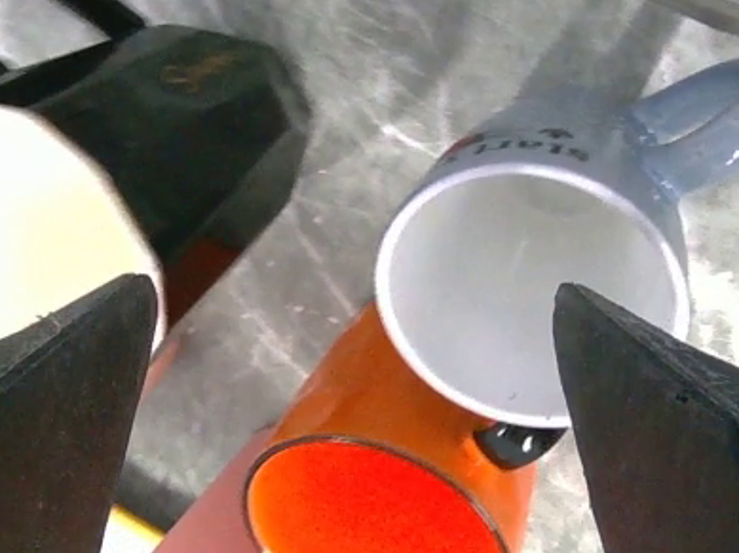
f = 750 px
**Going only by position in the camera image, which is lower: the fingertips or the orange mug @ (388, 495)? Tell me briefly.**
The orange mug @ (388, 495) is lower in the camera image.

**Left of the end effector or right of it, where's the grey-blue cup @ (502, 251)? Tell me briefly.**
The answer is right.

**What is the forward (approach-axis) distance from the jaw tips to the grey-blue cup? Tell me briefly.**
5.3 centimetres from the fingertips.

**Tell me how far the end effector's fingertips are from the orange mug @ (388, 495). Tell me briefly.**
My estimate: 16.4 centimetres.

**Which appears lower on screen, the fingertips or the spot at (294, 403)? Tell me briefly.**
The spot at (294, 403) is lower in the image.

